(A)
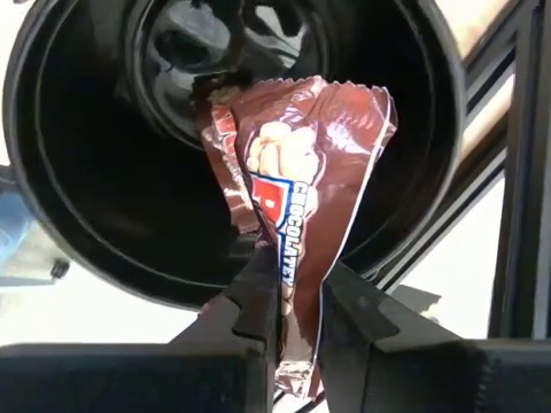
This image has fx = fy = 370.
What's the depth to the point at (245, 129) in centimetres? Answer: 8.8
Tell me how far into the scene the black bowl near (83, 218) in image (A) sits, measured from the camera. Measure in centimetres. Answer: 14.2
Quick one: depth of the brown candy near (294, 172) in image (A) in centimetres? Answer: 8.6
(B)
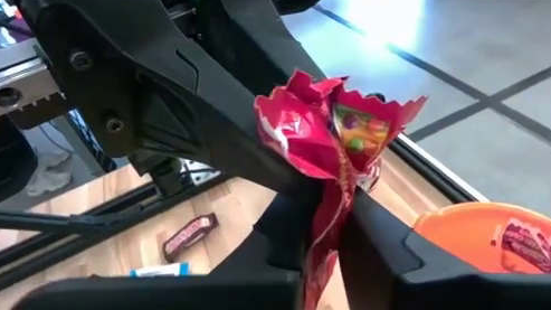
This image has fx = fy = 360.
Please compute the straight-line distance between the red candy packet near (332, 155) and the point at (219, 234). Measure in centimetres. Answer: 53.9
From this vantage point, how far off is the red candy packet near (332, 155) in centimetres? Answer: 8.1
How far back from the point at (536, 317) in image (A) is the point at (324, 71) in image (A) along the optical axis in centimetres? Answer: 6.4
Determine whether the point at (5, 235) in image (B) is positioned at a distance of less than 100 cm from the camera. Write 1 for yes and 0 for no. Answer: 1
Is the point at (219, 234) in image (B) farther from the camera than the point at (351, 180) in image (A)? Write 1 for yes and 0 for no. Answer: 1
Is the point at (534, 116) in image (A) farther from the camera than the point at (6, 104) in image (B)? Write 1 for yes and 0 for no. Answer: 1
